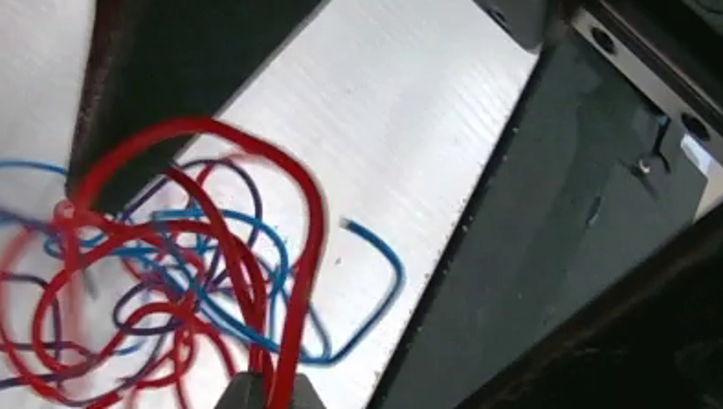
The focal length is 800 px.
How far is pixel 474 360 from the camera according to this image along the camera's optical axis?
0.338 metres

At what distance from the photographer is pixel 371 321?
0.305 meters

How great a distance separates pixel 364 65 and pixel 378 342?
106 millimetres

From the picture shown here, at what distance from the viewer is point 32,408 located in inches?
8.97

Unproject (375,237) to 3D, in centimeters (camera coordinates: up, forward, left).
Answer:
(-1.3, 30.9, -0.4)

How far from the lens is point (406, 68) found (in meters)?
0.324

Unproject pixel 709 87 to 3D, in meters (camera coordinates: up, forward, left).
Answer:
(0.017, 0.123, -0.050)

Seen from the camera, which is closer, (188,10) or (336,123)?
(188,10)

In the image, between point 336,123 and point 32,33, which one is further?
point 336,123

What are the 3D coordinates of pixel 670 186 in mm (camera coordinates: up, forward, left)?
(8, 424, -156)

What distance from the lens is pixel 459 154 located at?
1.108 feet

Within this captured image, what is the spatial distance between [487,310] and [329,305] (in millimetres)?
82

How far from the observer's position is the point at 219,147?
270 mm

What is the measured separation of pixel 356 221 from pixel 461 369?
0.082 m

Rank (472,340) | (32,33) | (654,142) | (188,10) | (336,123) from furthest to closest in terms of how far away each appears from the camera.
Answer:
(654,142), (472,340), (336,123), (32,33), (188,10)

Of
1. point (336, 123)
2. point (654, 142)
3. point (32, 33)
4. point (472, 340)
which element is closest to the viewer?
point (32, 33)

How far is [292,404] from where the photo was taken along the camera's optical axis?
12.0 centimetres

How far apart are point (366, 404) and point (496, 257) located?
0.090m

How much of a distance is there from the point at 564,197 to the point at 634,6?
25.7cm

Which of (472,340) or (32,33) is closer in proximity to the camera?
(32,33)

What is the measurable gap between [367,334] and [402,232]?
0.043 m

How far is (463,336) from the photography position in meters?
0.335

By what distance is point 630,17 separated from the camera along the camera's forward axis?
5.00 inches
